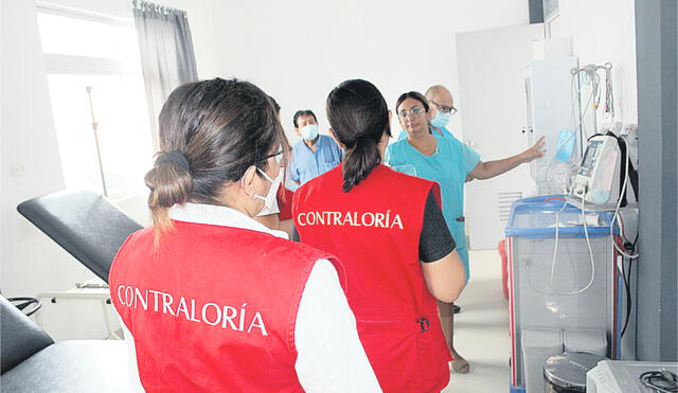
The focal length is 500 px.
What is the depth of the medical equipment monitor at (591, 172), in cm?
181.4
